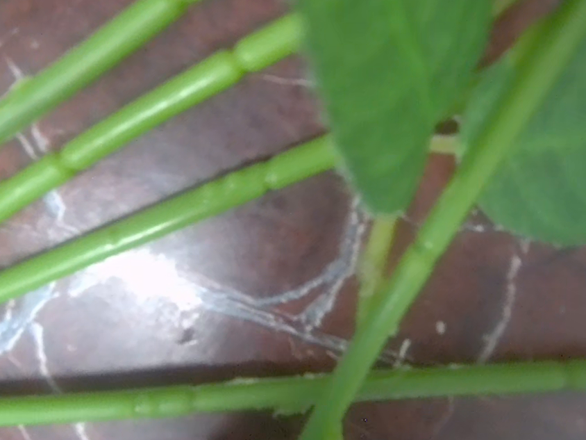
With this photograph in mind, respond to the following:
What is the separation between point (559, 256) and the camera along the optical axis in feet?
0.279

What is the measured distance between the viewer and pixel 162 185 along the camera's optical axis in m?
0.086

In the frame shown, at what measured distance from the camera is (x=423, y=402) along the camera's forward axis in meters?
0.093

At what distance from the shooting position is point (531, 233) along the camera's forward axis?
0.081 m

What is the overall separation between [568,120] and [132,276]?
0.261ft

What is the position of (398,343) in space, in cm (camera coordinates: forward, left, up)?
(9.0, -2.0, -2.2)

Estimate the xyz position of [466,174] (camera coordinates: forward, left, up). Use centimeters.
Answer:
(7.1, -2.5, 0.6)

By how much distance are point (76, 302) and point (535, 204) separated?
0.285 ft

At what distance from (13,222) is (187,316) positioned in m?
0.039

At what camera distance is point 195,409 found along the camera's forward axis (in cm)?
9.0

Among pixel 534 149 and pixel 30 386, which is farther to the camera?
pixel 30 386

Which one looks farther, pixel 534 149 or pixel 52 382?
pixel 52 382

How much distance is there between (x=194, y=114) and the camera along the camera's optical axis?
0.275ft

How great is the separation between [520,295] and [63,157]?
0.086 m

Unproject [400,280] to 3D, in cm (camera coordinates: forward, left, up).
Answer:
(7.1, -1.6, -0.9)

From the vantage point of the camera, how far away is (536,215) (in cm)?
8.0

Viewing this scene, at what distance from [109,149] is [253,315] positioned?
0.129ft

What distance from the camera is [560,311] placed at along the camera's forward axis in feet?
0.286

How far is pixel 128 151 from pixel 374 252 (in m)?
0.049

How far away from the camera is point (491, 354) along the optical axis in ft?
0.294
